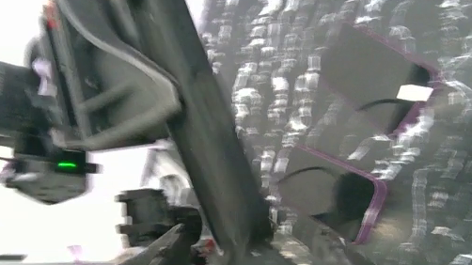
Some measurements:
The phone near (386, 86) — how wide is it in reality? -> 6.9 centimeters
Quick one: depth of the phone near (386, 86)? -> 36.9 centimeters
